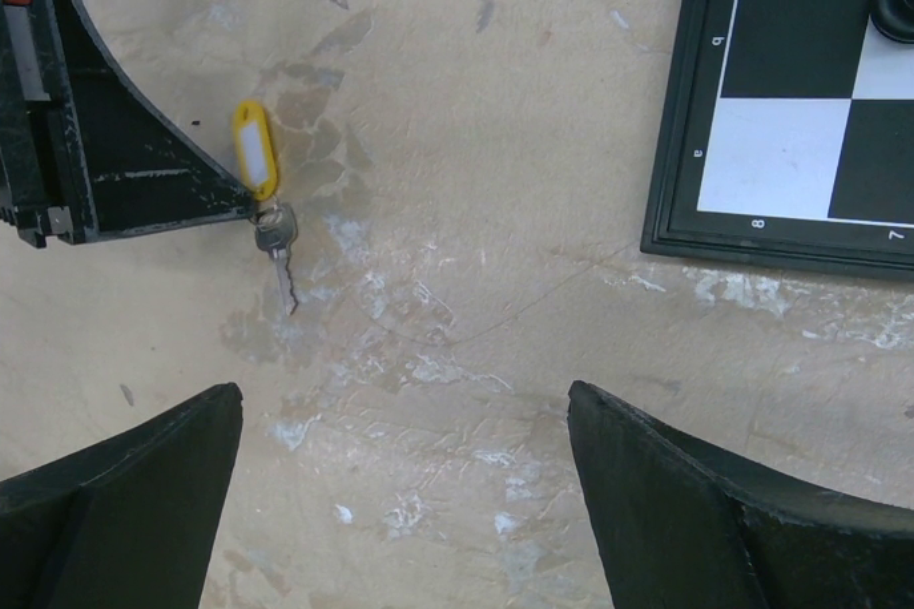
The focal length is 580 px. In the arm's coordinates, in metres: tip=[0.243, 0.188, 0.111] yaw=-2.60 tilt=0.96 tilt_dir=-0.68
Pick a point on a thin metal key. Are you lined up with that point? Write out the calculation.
Thin metal key: at (276, 225)
Going straight down, the gripper lands at: (507, 405)
Offset right in the image ≈ -0.111 m
Offset up in the image ≈ 0.084 m
Image right, in the arm's axes = (cos(yaw), sin(yaw)) = (cos(-2.60), sin(-2.60)) = (-0.857, -0.516)
Image up, in the arm's axes = (-sin(yaw), cos(yaw)) = (0.516, -0.857)
Move = offset right * image right + offset up * image up = -0.111 * (-0.857, -0.516) + 0.084 * (0.516, -0.857) = (0.138, -0.015) m
Target = tip + move = (0.243, 0.188) + (0.138, -0.015) = (0.381, 0.173) m
Length of the move = sqrt(0.138^2 + (-0.015)^2) = 0.139 m
Lined up (within 0.02 m)? 0.139 >= 0.02, so no
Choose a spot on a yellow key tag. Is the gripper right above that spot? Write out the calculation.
Yellow key tag: at (252, 125)
Going straight down, the gripper lands at: (507, 405)
Offset right in the image ≈ -0.120 m
Offset up in the image ≈ 0.132 m
Image right, in the arm's axes = (cos(yaw), sin(yaw)) = (cos(-2.60), sin(-2.60)) = (-0.857, -0.516)
Image up, in the arm's axes = (-sin(yaw), cos(yaw)) = (0.516, -0.857)
Move = offset right * image right + offset up * image up = -0.120 * (-0.857, -0.516) + 0.132 * (0.516, -0.857) = (0.171, -0.051) m
Target = tip + move = (0.243, 0.188) + (0.171, -0.051) = (0.414, 0.137) m
Length of the move = sqrt(0.171^2 + (-0.051)^2) = 0.178 m
Lined up (within 0.02 m)? 0.178 >= 0.02, so no
